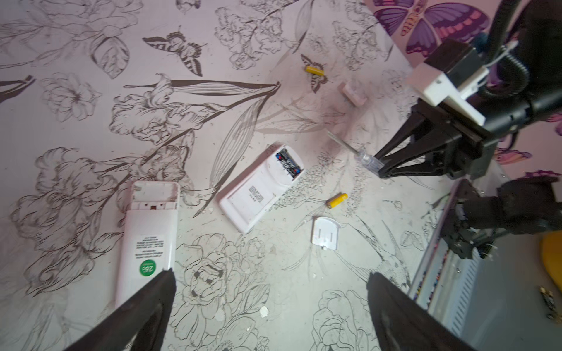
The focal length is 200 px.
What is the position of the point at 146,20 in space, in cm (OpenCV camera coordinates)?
(-19.7, -22.6, 31.5)

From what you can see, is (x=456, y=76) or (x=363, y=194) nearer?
(x=456, y=76)

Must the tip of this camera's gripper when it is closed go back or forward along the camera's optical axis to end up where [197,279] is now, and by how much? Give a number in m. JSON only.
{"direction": "forward", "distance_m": 0.150}

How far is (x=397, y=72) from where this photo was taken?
554 mm

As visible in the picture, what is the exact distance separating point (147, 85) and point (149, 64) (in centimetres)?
3.6

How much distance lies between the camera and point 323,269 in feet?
1.008

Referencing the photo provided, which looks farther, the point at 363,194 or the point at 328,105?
the point at 328,105

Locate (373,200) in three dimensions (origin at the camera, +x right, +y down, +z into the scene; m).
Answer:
(0.203, 0.053, 0.385)

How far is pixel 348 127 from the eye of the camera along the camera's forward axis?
41.6 centimetres

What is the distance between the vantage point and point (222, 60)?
34.7 cm

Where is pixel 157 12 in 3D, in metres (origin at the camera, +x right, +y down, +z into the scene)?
(-0.186, -0.247, 0.327)

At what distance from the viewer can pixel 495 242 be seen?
479 millimetres

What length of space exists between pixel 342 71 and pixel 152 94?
40.1 cm

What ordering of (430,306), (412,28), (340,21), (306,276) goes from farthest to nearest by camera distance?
(412,28)
(340,21)
(430,306)
(306,276)

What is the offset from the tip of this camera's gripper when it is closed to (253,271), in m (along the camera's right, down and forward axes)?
(-0.022, 0.076, 0.175)

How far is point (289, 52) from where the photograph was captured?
1.358 feet

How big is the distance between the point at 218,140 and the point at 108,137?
13.6 cm

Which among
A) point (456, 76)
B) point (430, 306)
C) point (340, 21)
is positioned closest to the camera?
point (456, 76)

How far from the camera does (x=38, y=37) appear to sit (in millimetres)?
253

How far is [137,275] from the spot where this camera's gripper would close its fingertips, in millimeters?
189

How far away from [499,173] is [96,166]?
3.177ft

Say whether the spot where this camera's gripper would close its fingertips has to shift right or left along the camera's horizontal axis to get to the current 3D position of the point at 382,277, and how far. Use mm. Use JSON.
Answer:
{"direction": "right", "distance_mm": 49}

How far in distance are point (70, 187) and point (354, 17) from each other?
27.67 inches

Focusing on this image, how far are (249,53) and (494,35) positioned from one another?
325 millimetres

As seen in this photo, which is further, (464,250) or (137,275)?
(464,250)

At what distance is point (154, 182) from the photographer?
24.8 centimetres

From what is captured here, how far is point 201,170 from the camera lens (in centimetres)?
28.2
